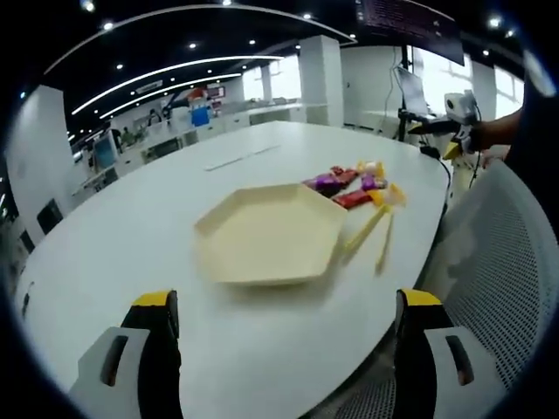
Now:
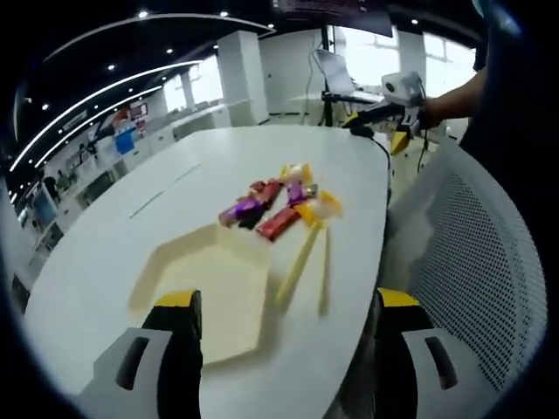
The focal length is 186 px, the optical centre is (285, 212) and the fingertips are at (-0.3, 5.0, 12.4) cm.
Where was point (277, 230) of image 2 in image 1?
[351, 204]
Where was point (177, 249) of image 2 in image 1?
[257, 196]
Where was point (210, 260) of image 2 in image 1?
[287, 211]
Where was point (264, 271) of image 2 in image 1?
[337, 226]
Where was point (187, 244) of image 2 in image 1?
[267, 194]
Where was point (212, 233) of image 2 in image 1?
[293, 190]
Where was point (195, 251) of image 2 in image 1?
[273, 202]
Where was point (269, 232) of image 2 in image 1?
[344, 203]
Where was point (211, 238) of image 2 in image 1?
[292, 194]
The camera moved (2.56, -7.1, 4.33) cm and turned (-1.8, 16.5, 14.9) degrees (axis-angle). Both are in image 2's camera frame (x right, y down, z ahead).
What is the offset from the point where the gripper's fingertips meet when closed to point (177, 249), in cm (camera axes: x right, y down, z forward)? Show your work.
In image 1: (257, 196)
Lens distortion: too large to triangulate
Depth ~ 26.2 cm
Right of the camera ~ -17.7 cm
Down from the camera ~ 5.9 cm
From the fingertips = (right, down, depth) - fingertips = (-17.7, 5.9, 26.2) - (-0.3, 5.0, 12.4) = (-17.4, 0.9, 13.8) cm
Between the fingers? no
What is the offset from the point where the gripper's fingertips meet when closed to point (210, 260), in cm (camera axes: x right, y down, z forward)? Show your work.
In image 1: (287, 211)
Lens distortion: too large to triangulate
Depth ~ 25.5 cm
Right of the camera ~ -11.2 cm
Down from the camera ~ 7.1 cm
From the fingertips = (right, down, depth) - fingertips = (-11.2, 7.1, 25.5) - (-0.3, 5.0, 12.4) = (-10.9, 2.1, 13.1) cm
Between the fingers? no
